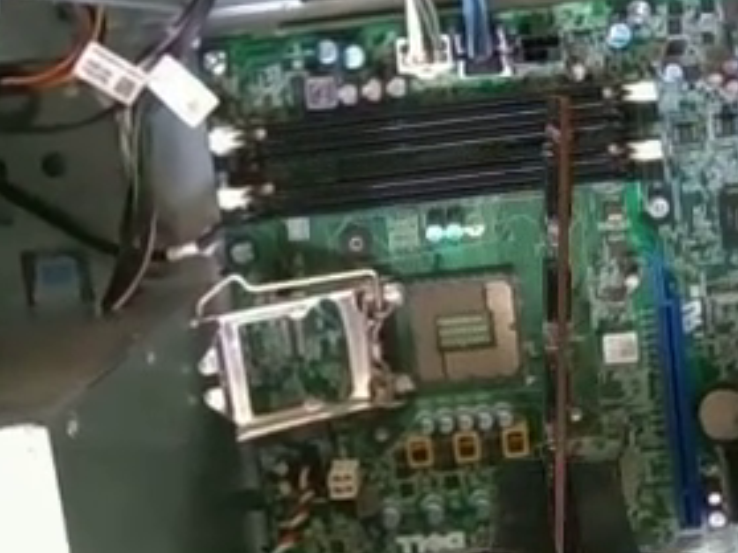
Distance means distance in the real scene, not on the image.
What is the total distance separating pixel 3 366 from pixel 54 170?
0.325ft

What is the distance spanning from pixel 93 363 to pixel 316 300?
9.3 centimetres

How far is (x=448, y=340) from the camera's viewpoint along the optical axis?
399mm

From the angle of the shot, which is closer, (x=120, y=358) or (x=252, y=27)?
(x=120, y=358)

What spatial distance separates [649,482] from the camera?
40.4 cm

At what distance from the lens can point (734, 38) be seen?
361 millimetres

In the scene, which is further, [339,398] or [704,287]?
[339,398]

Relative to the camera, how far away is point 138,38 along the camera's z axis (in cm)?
37.5

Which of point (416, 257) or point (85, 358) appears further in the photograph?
point (416, 257)

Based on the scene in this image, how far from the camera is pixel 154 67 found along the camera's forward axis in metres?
0.36

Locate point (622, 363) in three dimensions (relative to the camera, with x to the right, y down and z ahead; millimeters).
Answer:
(96, 33, 394)

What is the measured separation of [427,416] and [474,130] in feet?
0.36

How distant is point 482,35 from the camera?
0.35 m

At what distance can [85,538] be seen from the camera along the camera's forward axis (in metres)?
0.29

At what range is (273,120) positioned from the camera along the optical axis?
1.274ft

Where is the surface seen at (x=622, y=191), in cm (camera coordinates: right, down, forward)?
(9.4, -3.1, 37.9)

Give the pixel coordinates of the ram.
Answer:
[559, 295]

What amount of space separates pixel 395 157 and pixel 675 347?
0.12 m
